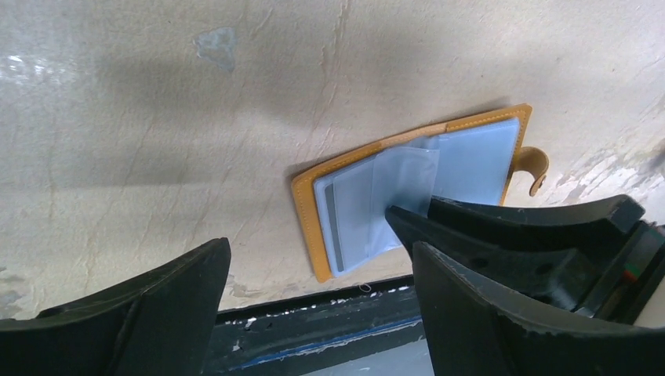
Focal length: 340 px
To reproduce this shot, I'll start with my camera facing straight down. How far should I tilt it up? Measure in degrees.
44 degrees.
